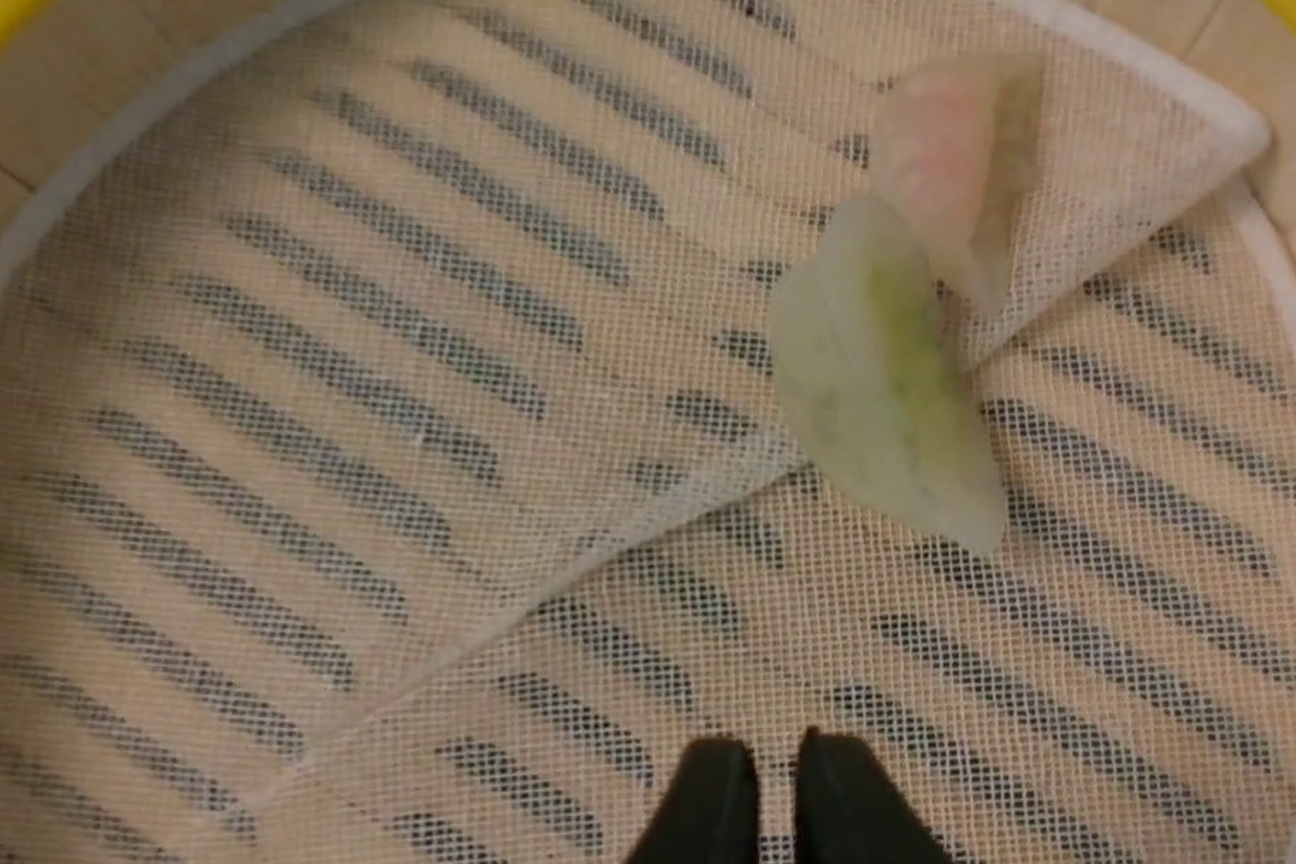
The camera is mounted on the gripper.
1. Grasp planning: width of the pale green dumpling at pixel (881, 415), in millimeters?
31
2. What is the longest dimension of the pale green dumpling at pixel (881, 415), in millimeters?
55
